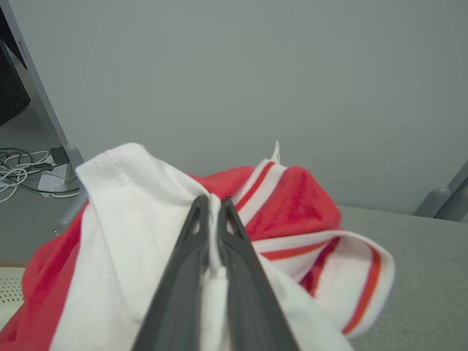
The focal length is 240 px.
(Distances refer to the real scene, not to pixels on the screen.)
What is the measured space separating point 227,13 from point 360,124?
32.4cm

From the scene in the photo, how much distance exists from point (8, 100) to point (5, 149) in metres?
0.349

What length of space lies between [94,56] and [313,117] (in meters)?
0.459

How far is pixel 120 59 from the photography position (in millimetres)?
460

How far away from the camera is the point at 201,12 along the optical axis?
1.303 ft

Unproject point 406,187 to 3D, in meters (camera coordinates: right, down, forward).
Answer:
(0.393, 0.029, 0.569)

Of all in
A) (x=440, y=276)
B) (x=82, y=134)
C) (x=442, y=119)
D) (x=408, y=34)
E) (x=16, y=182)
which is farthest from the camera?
(x=16, y=182)

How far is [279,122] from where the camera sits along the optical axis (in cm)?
51.0

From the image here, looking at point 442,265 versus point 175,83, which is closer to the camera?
point 442,265

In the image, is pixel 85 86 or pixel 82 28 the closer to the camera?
pixel 82 28

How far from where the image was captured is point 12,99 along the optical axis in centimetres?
121.7

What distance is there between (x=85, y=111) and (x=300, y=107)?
495 millimetres

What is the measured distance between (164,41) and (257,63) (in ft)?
0.580

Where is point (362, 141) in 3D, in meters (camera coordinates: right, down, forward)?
(0.264, -0.070, 0.511)

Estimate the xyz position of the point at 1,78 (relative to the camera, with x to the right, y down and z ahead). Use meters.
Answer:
(-1.207, -0.505, 1.120)

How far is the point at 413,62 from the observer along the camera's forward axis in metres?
0.409

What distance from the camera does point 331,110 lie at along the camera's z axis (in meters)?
0.480

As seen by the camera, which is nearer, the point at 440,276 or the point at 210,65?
the point at 440,276

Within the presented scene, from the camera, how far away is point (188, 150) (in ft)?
1.924

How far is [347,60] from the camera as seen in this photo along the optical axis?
0.421m

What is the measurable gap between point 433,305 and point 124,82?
0.590 metres

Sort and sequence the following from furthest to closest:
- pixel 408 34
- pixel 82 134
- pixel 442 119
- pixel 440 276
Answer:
pixel 82 134 > pixel 442 119 > pixel 408 34 > pixel 440 276

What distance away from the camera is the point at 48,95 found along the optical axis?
1.736 ft
